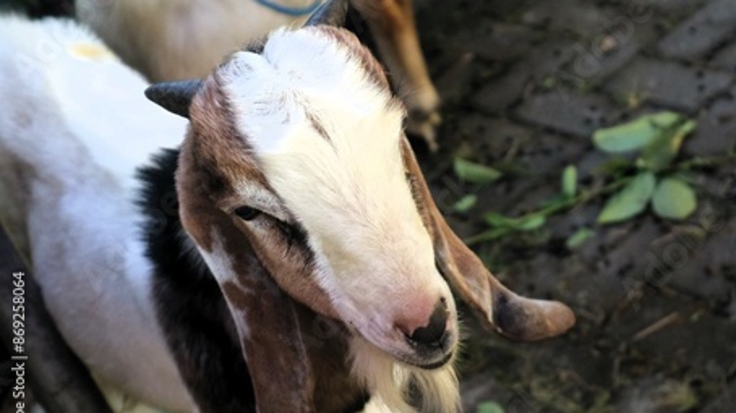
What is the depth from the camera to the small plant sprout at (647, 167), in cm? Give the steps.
Opposite edges: (660, 110), (660, 217)
True size across the line of sight ~ 29.3 cm
Apparent size = 217 - 110 = 107 px
Focal length ~ 1070 px
Depth = focal length * true size / apparent size = 1070 * 29.3 / 107 = 293.0 cm
